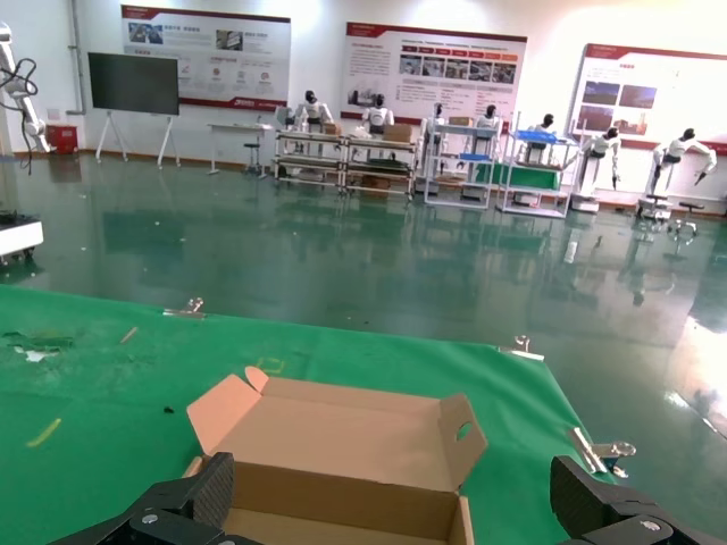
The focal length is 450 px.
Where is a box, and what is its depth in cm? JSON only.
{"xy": [340, 449], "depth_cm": 48.7}
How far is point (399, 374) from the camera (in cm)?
66.4
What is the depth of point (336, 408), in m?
0.562
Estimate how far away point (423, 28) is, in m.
5.428
